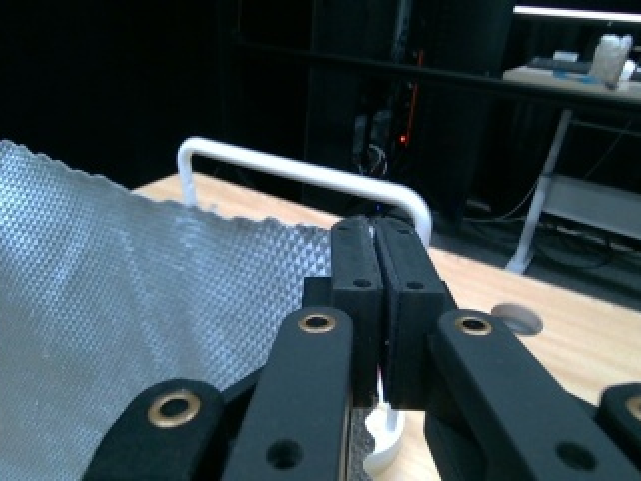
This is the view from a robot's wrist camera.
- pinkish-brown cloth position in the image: Not in view
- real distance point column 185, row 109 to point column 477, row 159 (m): 1.00
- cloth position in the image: column 129, row 291
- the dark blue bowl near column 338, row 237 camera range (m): Not in this picture
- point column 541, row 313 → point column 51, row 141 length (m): 1.20
